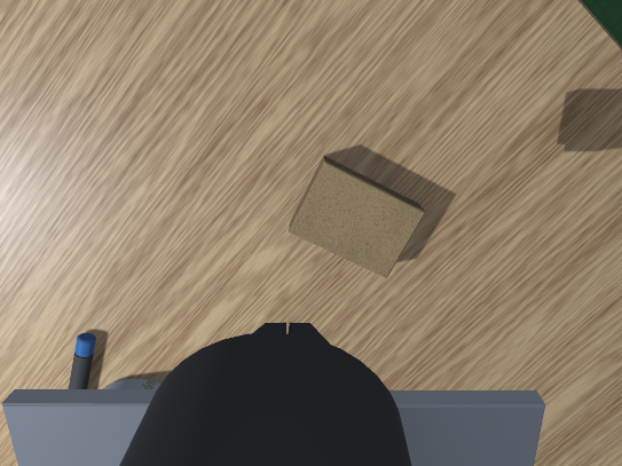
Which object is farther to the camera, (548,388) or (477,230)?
(548,388)

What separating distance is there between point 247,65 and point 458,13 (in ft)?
0.380

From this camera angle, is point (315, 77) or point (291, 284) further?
point (291, 284)

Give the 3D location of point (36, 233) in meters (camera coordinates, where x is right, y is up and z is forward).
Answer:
(-0.165, 0.000, 0.301)

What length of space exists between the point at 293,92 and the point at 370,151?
2.15 inches

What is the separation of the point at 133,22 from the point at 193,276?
0.481 ft

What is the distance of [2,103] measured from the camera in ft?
0.914

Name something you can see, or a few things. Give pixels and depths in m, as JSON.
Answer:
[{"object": "box", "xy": [355, 218], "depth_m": 0.276}]

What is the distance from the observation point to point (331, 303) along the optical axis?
0.316 meters

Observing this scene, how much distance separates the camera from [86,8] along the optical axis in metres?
0.264

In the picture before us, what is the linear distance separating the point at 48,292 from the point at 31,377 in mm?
65

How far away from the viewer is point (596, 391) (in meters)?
0.336

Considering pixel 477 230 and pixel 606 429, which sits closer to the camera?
pixel 477 230

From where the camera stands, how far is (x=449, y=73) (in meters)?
0.274

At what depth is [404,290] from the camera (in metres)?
0.313

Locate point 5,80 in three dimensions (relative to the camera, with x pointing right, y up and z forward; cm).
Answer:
(-16.7, 8.3, 27.5)

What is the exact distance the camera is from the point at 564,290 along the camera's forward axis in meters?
0.313

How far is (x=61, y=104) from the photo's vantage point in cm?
27.9
